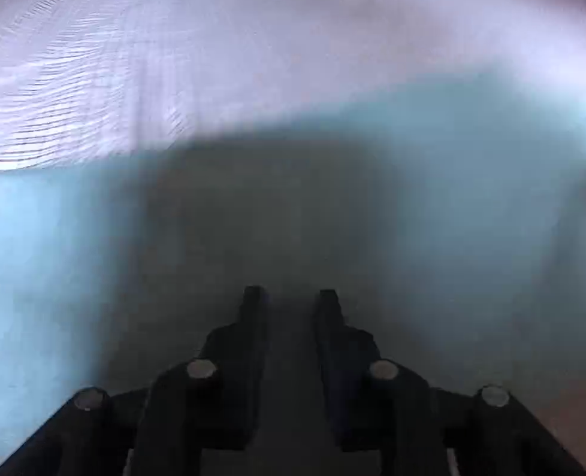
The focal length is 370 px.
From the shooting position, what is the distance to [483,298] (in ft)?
0.453

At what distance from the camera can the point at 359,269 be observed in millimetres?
143

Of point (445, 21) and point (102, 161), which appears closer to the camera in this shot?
point (102, 161)

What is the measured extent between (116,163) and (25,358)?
0.343 feet

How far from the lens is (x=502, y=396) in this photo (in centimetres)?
7.0

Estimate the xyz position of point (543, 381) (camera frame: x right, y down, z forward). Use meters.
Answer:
(0.102, 0.061, 0.117)

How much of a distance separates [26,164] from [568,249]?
0.976 ft

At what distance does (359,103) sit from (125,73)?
0.545 ft

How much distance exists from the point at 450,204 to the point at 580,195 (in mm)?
109

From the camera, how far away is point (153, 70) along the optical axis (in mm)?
231

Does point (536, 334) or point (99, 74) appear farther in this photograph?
point (99, 74)

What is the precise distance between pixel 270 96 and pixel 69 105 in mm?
135

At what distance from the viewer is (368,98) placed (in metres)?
0.219

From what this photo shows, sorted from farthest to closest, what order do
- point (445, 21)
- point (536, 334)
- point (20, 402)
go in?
point (445, 21)
point (536, 334)
point (20, 402)

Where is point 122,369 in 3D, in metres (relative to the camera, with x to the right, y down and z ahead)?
(-0.058, 0.046, 0.111)

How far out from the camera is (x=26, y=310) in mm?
116

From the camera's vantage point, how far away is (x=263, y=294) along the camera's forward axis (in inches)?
4.50

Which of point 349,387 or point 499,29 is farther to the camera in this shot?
point 499,29

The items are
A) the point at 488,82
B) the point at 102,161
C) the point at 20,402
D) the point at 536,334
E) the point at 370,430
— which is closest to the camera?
the point at 370,430

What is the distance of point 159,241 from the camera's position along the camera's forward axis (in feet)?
0.467

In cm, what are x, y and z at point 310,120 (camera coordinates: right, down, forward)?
(1.0, -6.6, 19.9)

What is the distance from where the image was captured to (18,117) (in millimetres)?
191

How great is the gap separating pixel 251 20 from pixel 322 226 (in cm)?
25.2
